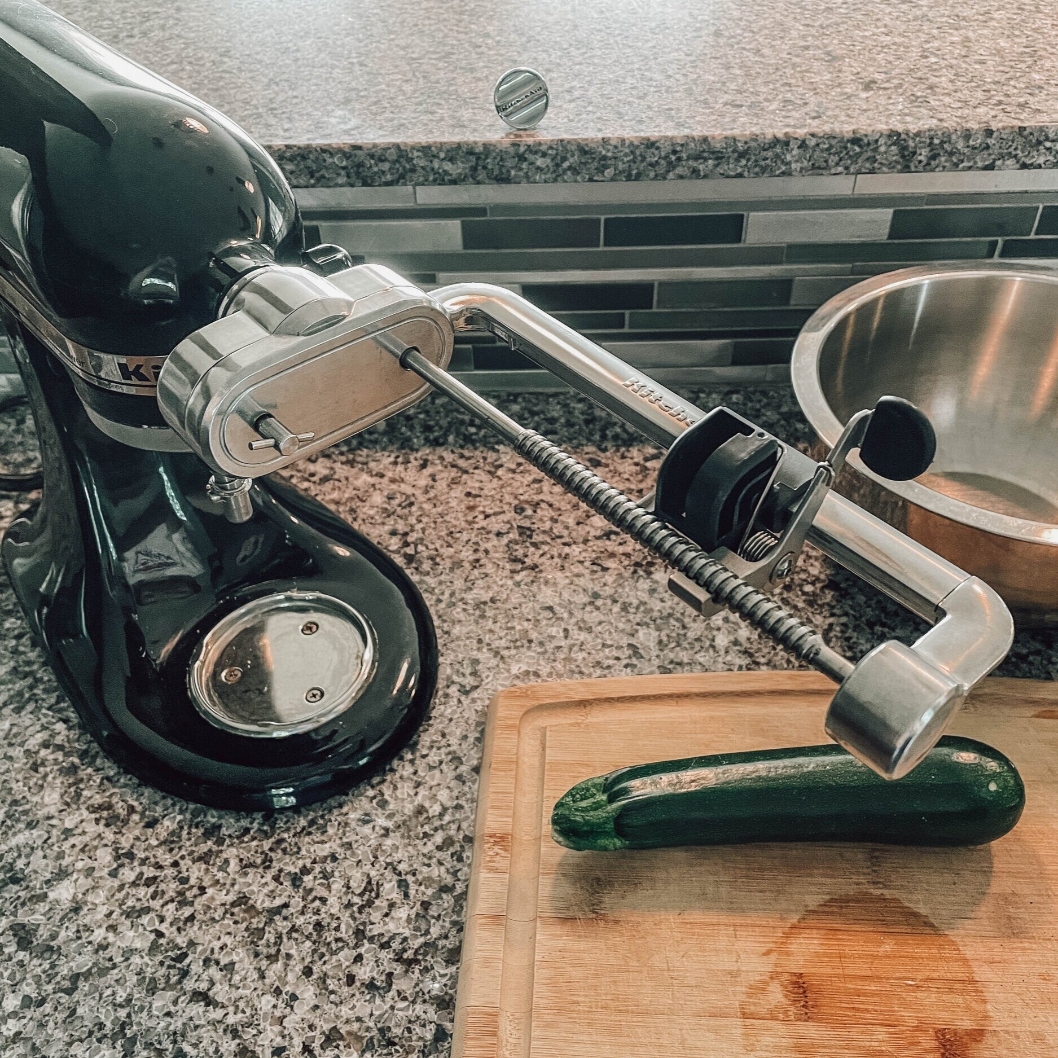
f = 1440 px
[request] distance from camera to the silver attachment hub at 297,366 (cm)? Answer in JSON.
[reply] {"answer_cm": 53.8}
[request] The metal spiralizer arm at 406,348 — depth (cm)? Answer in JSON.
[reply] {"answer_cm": 57.2}
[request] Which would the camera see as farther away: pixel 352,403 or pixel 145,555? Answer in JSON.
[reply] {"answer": "pixel 145,555"}
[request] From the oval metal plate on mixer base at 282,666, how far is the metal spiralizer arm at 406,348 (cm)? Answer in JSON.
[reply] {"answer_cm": 25.8}
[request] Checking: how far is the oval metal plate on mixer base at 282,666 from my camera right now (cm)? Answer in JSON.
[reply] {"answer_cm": 76.9}
